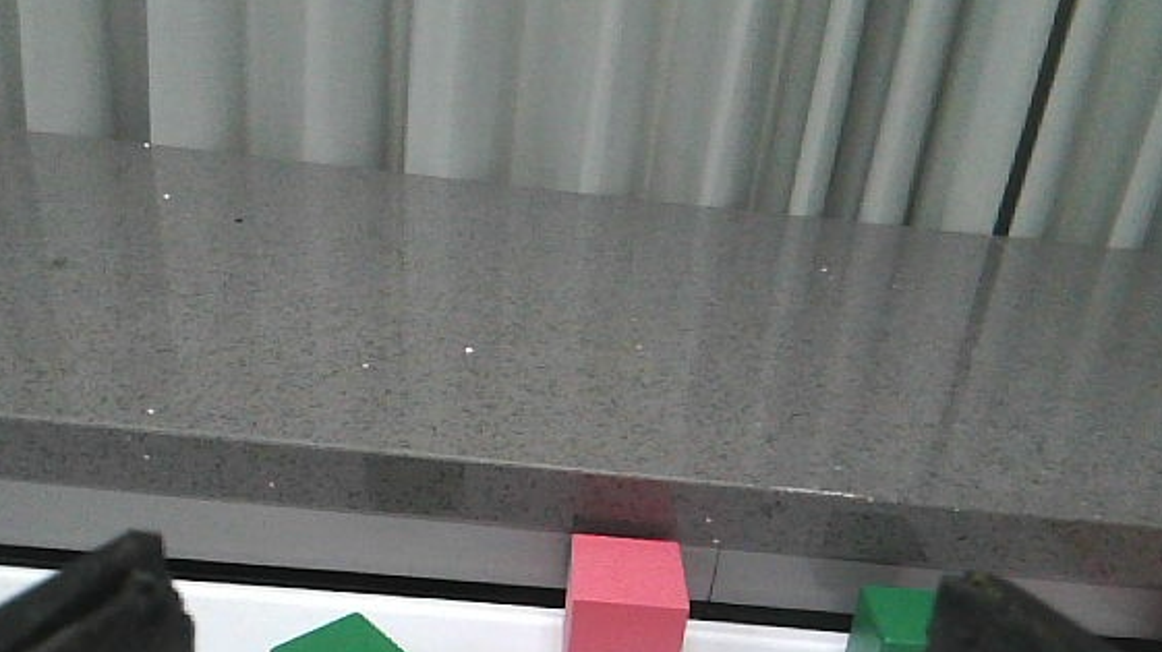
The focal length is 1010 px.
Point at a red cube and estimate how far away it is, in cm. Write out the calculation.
Location: (626, 605)
Opposite edges: (567, 612), (687, 622)
Apparent size = sqrt((687 - 567)^2 + (622 - 612)^2) = 120 px
True size: about 6.0 cm
Depth = focal length * true size / apparent size = 1010 * 6.0 / 120 = 50.5 cm
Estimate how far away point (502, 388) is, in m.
0.642
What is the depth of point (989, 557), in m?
0.577
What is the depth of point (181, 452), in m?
0.556
